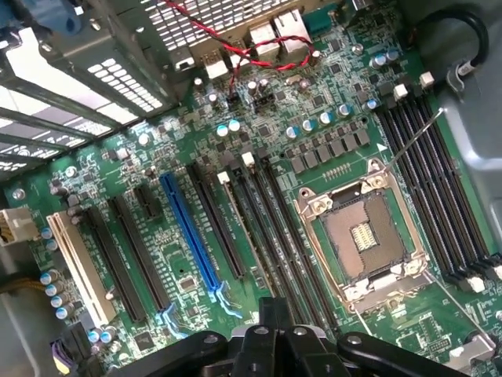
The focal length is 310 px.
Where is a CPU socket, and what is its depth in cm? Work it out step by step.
Position in the image: (365, 236)
Opposite edges: (343, 186), (388, 297)
Apparent size = √((388 − 343)² + (297 − 186)²) = 120 px
Real size ≈ 8.6 cm
Depth = focal length × real size / apparent size = 310 × 8.6 / 120 = 22.2 cm
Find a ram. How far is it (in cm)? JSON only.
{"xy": [248, 233], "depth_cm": 22.9}
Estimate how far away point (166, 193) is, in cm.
22.0
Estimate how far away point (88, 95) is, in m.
0.158
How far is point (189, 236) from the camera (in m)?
0.220
